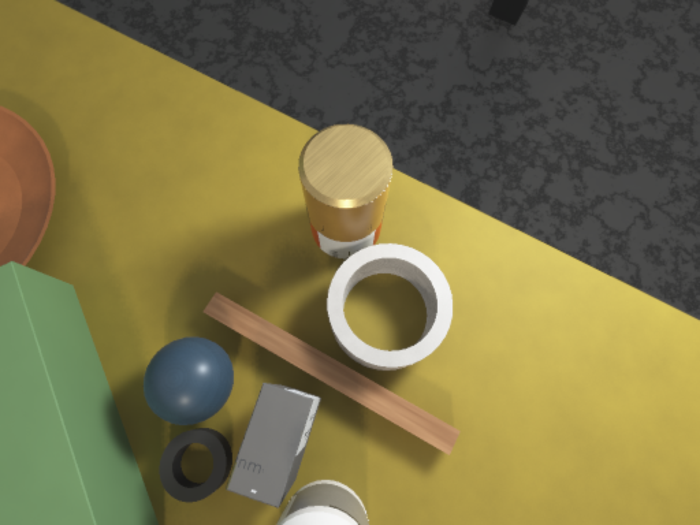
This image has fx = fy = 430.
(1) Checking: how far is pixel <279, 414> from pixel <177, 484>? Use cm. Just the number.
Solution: 12.5
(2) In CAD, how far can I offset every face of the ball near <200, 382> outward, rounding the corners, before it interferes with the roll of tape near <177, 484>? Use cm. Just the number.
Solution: 0.7
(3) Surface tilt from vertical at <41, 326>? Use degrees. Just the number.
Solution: 0
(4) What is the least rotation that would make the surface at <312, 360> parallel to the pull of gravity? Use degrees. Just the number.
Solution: 90
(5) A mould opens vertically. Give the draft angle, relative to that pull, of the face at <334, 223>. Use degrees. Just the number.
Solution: 0
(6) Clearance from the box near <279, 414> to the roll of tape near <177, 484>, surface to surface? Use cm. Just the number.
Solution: 1.9
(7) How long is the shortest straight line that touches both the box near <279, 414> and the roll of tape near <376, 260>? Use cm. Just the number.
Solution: 4.2
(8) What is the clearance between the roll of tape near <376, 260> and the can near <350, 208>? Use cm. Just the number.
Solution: 0.8
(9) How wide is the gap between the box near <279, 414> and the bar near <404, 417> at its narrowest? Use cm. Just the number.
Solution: 1.2
